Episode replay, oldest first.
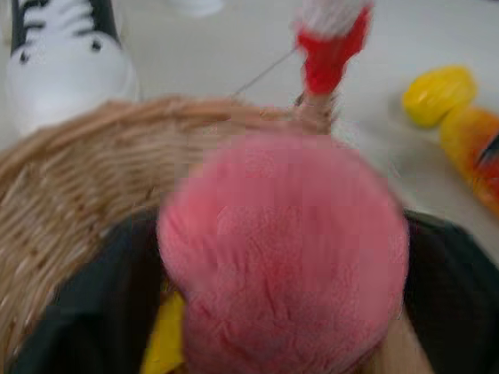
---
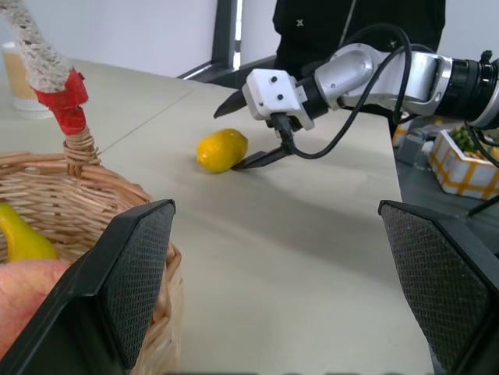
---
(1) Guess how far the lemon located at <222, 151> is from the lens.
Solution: From where the picture was taken, the lemon located at <222, 151> is about 36.9 centimeters away.
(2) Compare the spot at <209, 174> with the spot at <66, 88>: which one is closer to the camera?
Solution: Between the spot at <209, 174> and the spot at <66, 88>, the one more in the foreground is the spot at <66, 88>.
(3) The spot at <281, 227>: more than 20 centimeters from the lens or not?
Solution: Yes.
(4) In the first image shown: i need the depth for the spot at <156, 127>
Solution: In camera coordinates, the spot at <156, 127> has a depth of 17.4 centimeters.
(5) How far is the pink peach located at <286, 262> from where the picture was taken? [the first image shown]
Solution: The camera depth at the pink peach located at <286, 262> is 6.7 centimeters.
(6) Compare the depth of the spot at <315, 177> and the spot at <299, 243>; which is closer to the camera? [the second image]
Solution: Between the spot at <315, 177> and the spot at <299, 243>, the one that comes first in depth is the spot at <299, 243>.
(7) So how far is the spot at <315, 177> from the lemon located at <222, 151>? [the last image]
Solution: Going straight from the spot at <315, 177> to the lemon located at <222, 151> covers 12.4 centimeters.
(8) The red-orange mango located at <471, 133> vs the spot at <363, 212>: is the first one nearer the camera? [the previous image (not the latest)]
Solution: No.
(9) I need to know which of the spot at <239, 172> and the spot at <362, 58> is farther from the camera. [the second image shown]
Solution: As for the spot at <239, 172> and the spot at <362, 58>, the farther away is the spot at <239, 172>.
